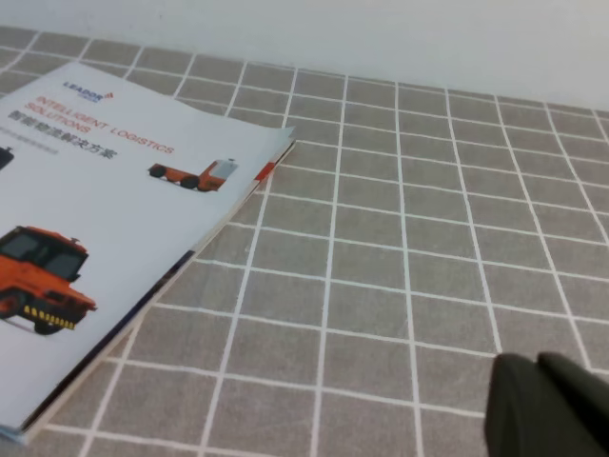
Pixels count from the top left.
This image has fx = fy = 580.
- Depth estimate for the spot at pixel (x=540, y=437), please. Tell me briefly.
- About 8.0 cm from the camera.
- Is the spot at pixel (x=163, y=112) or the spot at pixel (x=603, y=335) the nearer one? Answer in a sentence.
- That would be the spot at pixel (x=603, y=335).
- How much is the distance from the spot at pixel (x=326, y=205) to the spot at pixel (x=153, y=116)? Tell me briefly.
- Best guess: 15.9 cm.
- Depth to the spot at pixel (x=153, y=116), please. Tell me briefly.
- Roughly 45.1 cm from the viewpoint.
